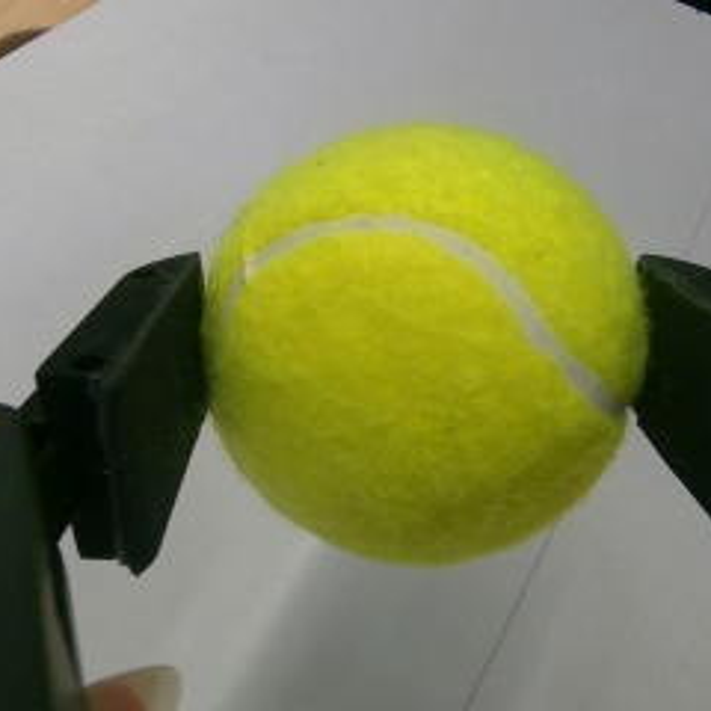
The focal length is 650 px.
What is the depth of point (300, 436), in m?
0.094
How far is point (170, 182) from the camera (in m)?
0.261
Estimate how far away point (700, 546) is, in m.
0.204
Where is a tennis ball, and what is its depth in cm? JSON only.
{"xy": [425, 321], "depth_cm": 8.6}
